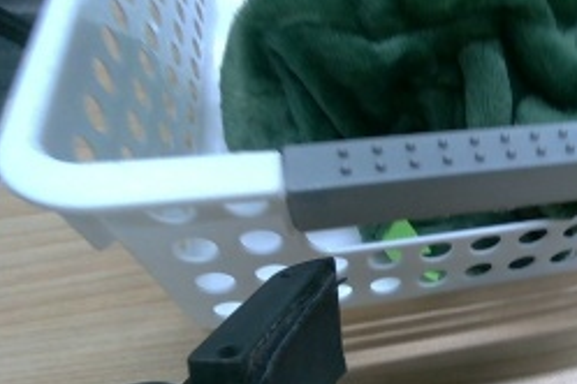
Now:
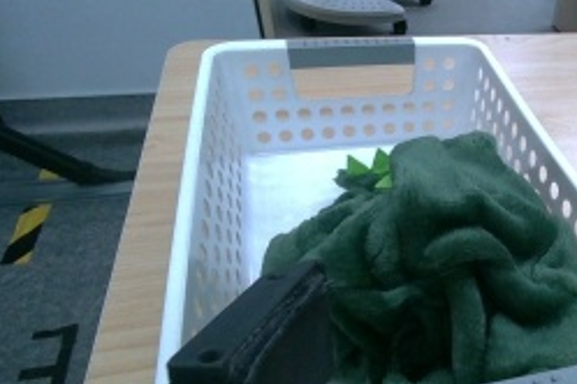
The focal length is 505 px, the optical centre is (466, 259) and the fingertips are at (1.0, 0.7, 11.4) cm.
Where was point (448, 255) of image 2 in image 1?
out of view
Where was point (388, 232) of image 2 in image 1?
out of view
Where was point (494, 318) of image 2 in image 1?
[523, 101]
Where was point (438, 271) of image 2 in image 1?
[450, 16]
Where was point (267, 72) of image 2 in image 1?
out of view
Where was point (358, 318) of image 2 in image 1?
[338, 79]
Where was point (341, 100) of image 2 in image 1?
out of view
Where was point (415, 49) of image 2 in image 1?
out of view
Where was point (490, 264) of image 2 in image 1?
[521, 16]
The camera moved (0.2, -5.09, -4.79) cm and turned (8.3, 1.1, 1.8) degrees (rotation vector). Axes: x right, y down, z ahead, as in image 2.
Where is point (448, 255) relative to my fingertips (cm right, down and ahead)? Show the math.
In image 1: out of view, so can't triangulate
Estimated depth ≈ 19.3 cm
Right of the camera = (x − centre x) × depth / focal length = (448 − 466) × 19.3 / 505 = -0.7 cm
Down from the camera = (y − centre y) × depth / focal length = (255 − 259) × 19.3 / 505 = -0.2 cm
From the fingertips = (right, down, depth) − fingertips = (-0.7, -0.2, 19.3) − (1.0, 0.7, 11.4) = (-1.7, -0.9, 7.9) cm
Between the fingers? no
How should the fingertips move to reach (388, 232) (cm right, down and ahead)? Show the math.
In image 1: out of view, so can't triangulate
Estimated depth ≈ 19.0 cm
Right of the camera = (x − centre x) × depth / focal length = (388 − 466) × 19.0 / 505 = -2.9 cm
Down from the camera = (y − centre y) × depth / focal length = (232 − 259) × 19.0 / 505 = -1.0 cm
From the fingertips = (right, down, depth) − fingertips = (-2.9, -1.0, 19.0) − (1.0, 0.7, 11.4) = (-3.9, -1.7, 7.6) cm
Between the fingers? no
